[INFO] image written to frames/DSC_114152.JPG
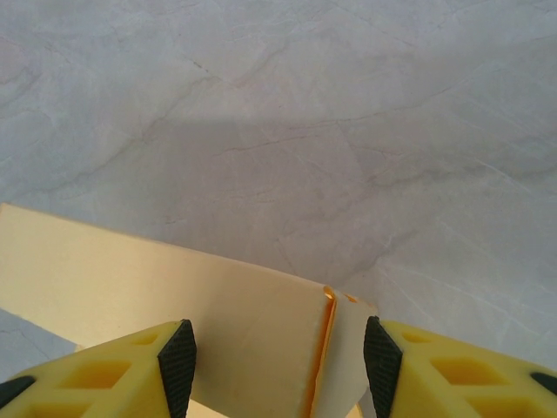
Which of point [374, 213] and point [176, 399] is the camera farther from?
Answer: point [374, 213]
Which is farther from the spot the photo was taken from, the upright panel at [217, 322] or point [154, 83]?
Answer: point [154, 83]
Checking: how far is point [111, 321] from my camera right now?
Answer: approx. 0.109m
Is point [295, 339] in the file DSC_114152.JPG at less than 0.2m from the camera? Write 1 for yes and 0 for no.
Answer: 1
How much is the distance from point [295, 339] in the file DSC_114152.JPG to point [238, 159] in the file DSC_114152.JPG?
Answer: approx. 0.150m
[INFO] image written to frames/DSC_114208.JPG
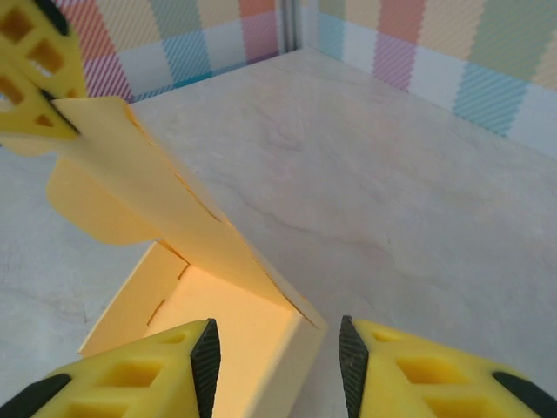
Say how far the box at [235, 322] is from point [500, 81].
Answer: approx. 0.445m
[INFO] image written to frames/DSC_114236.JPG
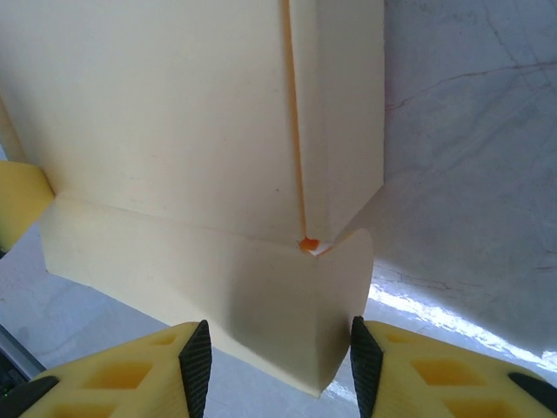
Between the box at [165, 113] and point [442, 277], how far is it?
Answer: approx. 0.091m
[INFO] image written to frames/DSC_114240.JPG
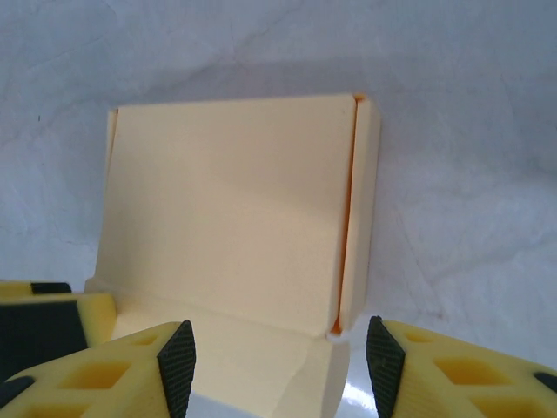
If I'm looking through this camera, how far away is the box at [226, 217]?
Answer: approx. 0.159m
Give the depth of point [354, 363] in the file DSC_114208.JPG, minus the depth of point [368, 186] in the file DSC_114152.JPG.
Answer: -0.106m
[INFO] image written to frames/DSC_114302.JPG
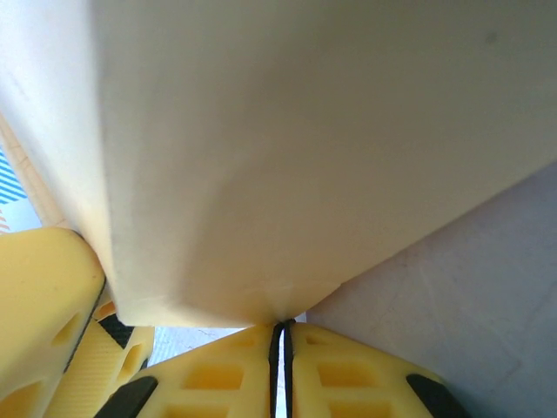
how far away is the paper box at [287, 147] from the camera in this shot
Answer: approx. 0.048m
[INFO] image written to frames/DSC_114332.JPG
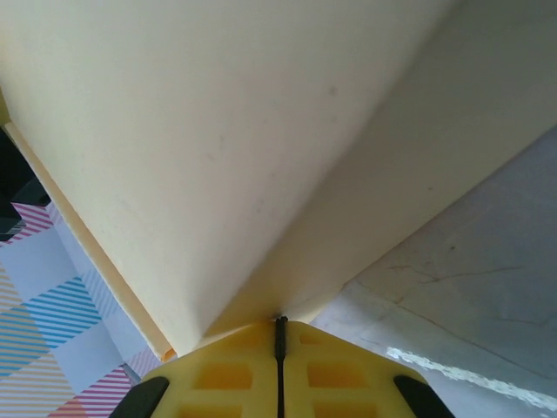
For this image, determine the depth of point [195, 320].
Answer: approx. 0.085m
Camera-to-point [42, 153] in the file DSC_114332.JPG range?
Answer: approx. 0.128m
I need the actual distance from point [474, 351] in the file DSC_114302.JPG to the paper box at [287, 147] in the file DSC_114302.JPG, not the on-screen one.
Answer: approx. 0.043m
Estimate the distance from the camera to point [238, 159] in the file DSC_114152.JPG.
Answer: approx. 0.219m
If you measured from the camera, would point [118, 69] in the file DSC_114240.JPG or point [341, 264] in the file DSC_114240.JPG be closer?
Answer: point [341, 264] in the file DSC_114240.JPG
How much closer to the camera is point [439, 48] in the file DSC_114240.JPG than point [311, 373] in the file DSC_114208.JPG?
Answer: 0.104m
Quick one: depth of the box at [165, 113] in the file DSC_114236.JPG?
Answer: approx. 0.088m
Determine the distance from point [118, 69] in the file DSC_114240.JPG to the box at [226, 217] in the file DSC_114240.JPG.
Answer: approx. 0.178m
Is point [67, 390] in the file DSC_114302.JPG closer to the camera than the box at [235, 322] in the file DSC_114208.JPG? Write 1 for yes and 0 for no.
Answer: 1
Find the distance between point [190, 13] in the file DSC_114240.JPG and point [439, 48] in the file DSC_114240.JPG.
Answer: approx. 0.160m
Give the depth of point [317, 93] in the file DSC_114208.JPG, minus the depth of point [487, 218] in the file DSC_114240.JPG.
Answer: 0.441m
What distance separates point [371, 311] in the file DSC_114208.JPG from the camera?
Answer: approx. 0.303m
